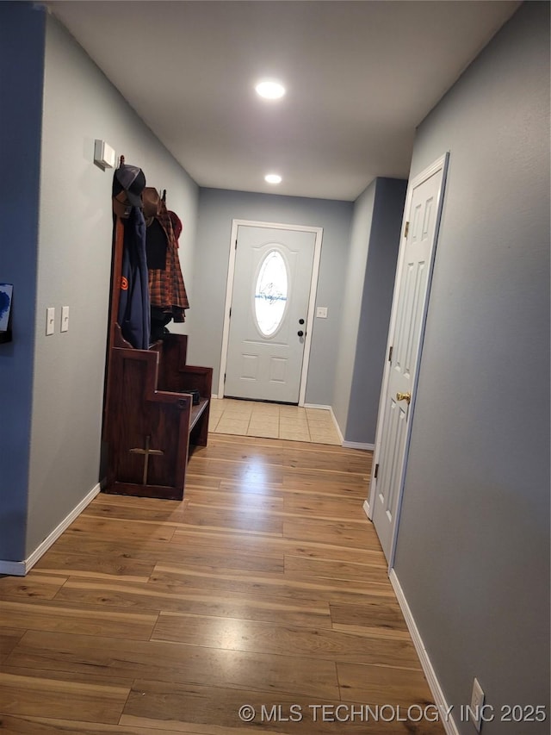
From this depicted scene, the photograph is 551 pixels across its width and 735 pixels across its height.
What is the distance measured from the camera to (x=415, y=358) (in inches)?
97.8

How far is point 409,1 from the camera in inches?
66.9

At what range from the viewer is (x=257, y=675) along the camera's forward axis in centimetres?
185

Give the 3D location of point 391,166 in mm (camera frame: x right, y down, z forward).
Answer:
(878, -1521, 3916)

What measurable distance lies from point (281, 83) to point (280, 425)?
334cm

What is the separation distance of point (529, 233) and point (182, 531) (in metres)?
2.26

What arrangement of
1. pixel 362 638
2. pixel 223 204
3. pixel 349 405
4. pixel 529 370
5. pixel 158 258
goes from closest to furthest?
pixel 529 370
pixel 362 638
pixel 158 258
pixel 349 405
pixel 223 204

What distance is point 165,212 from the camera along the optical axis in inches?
149

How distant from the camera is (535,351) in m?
1.34

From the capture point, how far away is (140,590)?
2.28m

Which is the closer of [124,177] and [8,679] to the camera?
[8,679]

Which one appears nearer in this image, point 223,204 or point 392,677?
point 392,677

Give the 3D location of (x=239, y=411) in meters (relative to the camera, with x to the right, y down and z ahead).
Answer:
(-0.39, 0.48, 5.61)

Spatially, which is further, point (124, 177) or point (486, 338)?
point (124, 177)

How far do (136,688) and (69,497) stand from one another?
1.26 metres

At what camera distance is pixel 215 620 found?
2.12 metres

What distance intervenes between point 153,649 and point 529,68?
2.34 m

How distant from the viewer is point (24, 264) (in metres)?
2.12

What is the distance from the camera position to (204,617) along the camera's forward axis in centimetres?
214

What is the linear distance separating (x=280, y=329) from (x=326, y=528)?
3.26 metres

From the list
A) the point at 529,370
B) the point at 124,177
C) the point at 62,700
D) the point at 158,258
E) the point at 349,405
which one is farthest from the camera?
the point at 349,405

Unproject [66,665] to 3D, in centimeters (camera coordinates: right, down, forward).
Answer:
(-73, 104, 181)

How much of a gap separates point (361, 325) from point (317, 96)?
7.68 feet
